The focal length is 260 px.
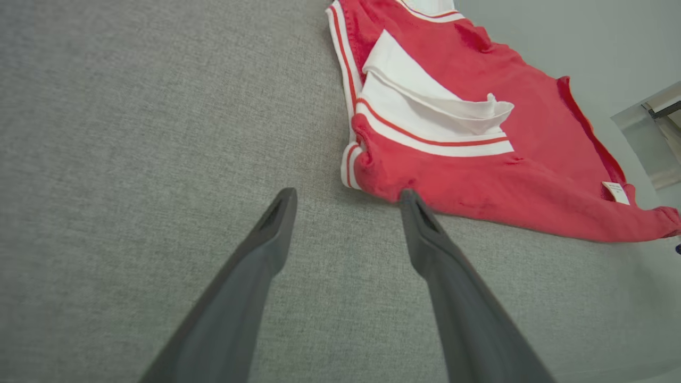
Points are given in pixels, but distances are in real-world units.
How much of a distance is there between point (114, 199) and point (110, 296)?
0.042 m

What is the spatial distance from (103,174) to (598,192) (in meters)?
0.452

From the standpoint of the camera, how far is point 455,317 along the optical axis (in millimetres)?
61

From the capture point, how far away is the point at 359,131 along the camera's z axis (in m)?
0.143

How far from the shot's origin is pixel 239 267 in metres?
0.069

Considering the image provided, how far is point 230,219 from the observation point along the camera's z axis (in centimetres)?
13.2

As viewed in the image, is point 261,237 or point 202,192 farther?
point 202,192

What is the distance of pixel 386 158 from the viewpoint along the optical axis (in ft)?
0.504

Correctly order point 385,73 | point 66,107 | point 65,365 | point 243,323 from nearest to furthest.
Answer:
point 243,323 → point 65,365 → point 66,107 → point 385,73

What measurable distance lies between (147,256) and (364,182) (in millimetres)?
107

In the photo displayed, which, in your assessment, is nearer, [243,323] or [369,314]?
[243,323]

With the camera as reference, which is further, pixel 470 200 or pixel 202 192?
pixel 470 200

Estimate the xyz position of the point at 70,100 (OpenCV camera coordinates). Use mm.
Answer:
(-130, -40, 118)

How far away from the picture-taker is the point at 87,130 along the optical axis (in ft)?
0.385

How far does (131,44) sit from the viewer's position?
5.45 inches

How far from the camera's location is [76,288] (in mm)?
101

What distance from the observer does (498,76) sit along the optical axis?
11.66 inches

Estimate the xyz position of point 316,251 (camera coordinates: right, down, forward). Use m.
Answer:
(-0.013, 0.038, 0.145)

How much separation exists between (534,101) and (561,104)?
0.097m

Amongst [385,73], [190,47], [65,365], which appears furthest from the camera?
[385,73]

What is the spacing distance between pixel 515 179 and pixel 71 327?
0.284m

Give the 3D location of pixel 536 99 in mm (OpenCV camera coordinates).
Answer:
(240, -103, 310)
